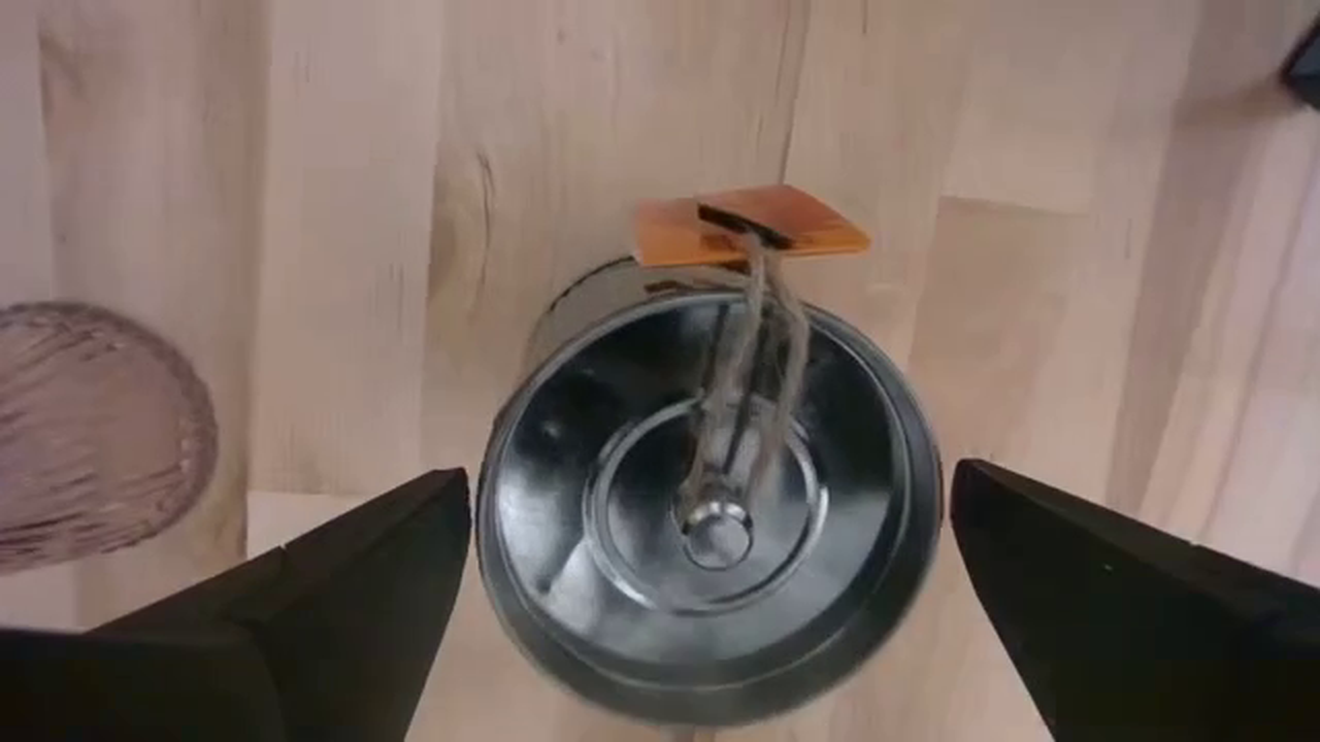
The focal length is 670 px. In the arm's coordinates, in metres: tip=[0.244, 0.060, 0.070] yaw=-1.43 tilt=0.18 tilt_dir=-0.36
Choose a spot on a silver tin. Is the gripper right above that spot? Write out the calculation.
Silver tin: pixel (710, 514)
Going straight down, the gripper lands at: (718, 489)
Error right in the picture ≈ -0.001 m
Error up in the picture ≈ -0.003 m
Picture right, in the arm's axes = (cos(yaw), sin(yaw)) = (cos(-1.43), sin(-1.43)) = (0.140, -0.990)
Picture up, in the arm's axes = (-sin(yaw), cos(yaw)) = (0.990, 0.140)
Move = error right × picture right + error up × picture up = -0.001 × (0.140, -0.990) + (-0.003) × (0.990, 0.140) = (-0.003, 0.001) m
Goal = tip + move = (0.244, 0.060) + (-0.003, 0.001) = (0.241, 0.061) m
Distance to move = √((-0.003)² + 0.001²) = 0.003 m
Lined up (within 0.02 m)? 0.003 < 0.02, so yes
